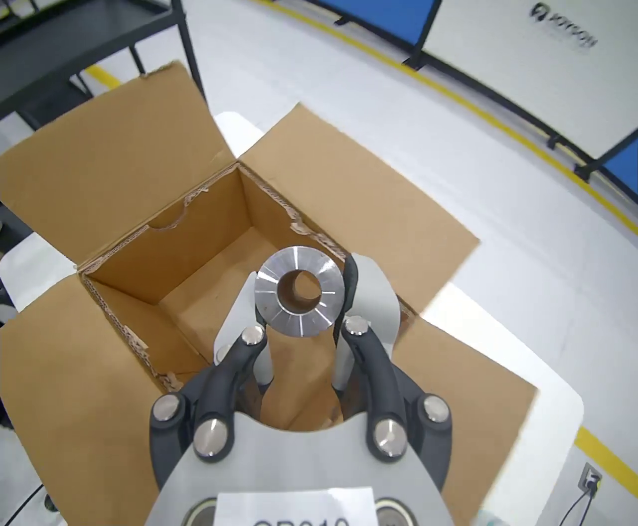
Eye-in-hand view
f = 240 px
Prompt: Let me know the depth of the spot at pixel (412, 16). Report lengths in feet.
Response: The camera is 5.6 feet from the spot at pixel (412, 16).

Prompt: What's the depth to the spot at pixel (163, 165) (feet)?
Response: I'd estimate 0.9 feet.

Prompt: Need depth of the spot at pixel (384, 21) from the camera. Report lengths in feet.
Response: Looks like 6.1 feet.

Prompt: Report the point-to-point distance between the spot at pixel (206, 168) and the spot at pixel (413, 86). Report lengths in feet.
Response: Around 7.0 feet, point to point.

Prompt: Camera-to-spot at pixel (401, 13) range (feet)?
Response: Looks like 5.7 feet.

Prompt: I need to know if the spot at pixel (206, 168) is closer than 2 feet to the camera. Answer yes or no.
Response: Yes.

